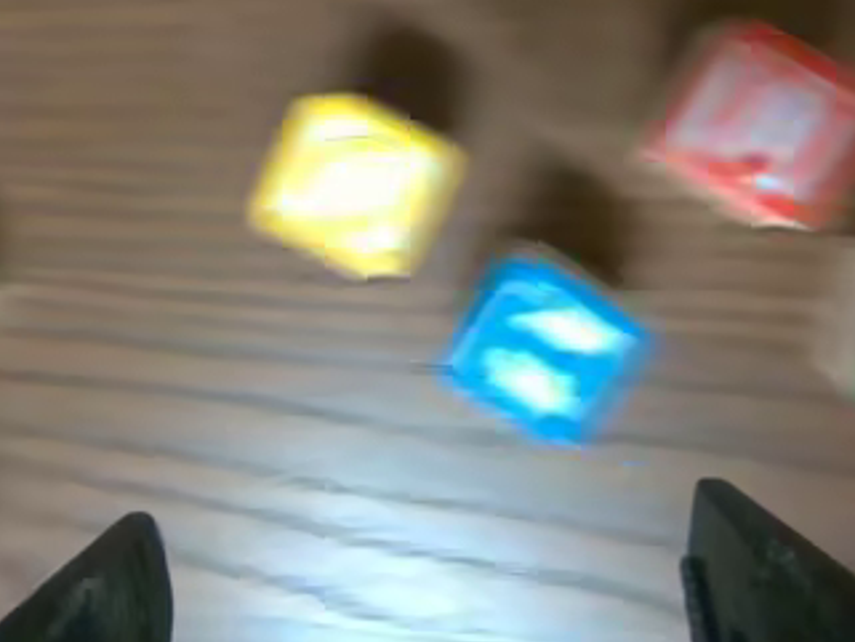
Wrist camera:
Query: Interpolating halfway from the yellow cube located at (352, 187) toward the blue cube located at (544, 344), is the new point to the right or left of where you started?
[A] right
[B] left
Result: A
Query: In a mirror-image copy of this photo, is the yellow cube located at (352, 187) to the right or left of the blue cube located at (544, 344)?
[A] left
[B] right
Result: B
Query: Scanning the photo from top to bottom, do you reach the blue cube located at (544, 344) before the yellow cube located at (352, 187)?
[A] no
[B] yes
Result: A
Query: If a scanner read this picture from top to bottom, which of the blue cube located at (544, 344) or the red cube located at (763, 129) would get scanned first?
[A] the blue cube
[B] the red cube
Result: B
